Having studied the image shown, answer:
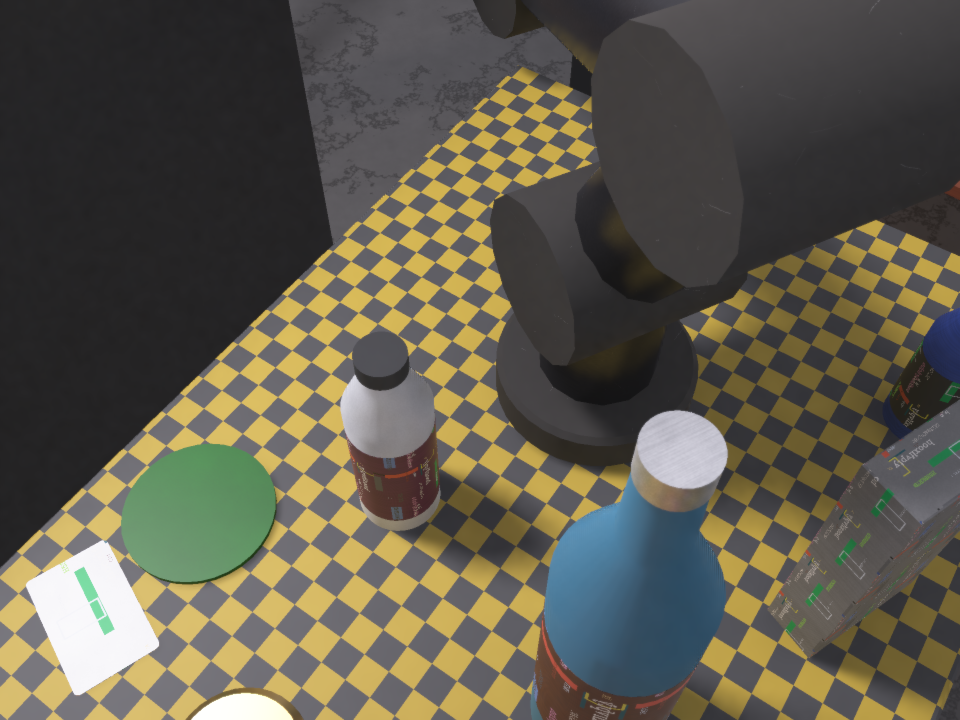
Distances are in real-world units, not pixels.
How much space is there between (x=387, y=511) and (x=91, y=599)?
19.2 centimetres

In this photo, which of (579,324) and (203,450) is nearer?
(579,324)

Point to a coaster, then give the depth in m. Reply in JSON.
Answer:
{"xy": [199, 514], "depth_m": 0.639}

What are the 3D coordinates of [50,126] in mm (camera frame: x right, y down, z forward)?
(-384, -209, 872)

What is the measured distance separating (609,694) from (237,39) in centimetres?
82.5

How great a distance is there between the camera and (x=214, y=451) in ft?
2.185

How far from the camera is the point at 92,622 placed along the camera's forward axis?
60.0 cm

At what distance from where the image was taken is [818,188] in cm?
35.0

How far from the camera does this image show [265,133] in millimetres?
1134

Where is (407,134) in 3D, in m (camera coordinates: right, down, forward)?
(-0.154, -0.478, 2.067)

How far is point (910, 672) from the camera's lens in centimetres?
58.3

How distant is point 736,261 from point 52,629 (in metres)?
0.473

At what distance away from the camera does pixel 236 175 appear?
112.6 centimetres

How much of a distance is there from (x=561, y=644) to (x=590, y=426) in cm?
23.4

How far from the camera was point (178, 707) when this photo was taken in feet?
1.875

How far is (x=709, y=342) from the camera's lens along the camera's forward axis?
2.376 ft
